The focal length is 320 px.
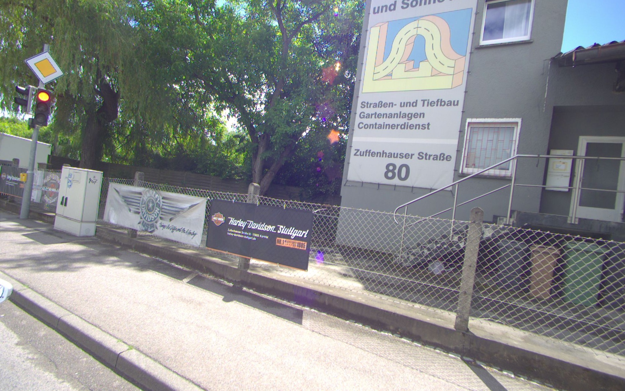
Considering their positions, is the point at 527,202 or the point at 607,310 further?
the point at 527,202

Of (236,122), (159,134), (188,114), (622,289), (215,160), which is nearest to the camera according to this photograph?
(622,289)

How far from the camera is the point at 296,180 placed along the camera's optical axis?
20376mm

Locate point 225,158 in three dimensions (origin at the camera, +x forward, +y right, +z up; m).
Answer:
(20.15, -5.57, 2.73)

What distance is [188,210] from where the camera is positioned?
218 inches

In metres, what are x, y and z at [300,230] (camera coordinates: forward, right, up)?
(4.43, -0.18, -0.34)

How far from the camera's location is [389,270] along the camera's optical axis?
684cm

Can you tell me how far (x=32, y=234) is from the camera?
256 inches

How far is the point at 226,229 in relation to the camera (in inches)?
202

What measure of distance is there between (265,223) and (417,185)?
5.50 meters

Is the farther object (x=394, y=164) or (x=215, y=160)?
(x=215, y=160)

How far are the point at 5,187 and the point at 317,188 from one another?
11871 mm

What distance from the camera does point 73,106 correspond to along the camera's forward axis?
650 inches

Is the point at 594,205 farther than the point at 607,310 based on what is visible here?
Yes

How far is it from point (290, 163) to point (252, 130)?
3.14m

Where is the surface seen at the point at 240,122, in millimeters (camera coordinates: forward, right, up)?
(15687, -3579, 3844)

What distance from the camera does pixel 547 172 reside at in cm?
780

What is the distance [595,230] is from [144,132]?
19.4 metres

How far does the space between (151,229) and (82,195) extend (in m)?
1.95

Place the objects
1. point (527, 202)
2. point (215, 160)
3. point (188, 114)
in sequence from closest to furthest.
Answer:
point (527, 202)
point (215, 160)
point (188, 114)

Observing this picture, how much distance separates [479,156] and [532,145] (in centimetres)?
113

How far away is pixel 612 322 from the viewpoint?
4868 mm

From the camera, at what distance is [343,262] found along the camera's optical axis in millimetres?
7195
